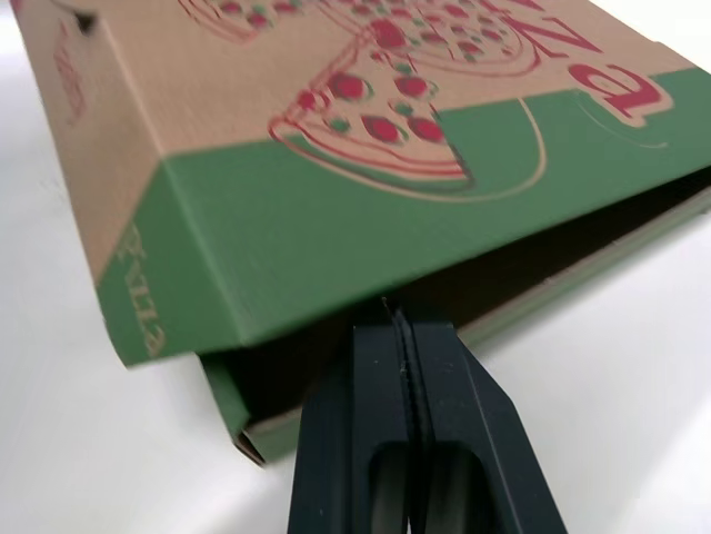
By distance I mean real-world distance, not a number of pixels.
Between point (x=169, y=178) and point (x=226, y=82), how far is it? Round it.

0.03 meters

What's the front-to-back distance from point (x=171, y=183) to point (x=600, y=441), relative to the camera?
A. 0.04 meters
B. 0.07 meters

B

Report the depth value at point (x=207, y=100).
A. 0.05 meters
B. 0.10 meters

B

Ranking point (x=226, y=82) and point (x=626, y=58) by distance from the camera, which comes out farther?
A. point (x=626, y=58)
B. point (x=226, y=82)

A

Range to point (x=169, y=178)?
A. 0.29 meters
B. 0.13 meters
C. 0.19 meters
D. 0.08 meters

D

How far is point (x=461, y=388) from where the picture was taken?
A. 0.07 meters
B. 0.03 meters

A

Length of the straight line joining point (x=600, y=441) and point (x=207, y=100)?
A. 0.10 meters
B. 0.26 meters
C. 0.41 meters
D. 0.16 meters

D

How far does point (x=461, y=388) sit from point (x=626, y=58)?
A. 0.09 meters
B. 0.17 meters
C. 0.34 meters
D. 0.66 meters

B

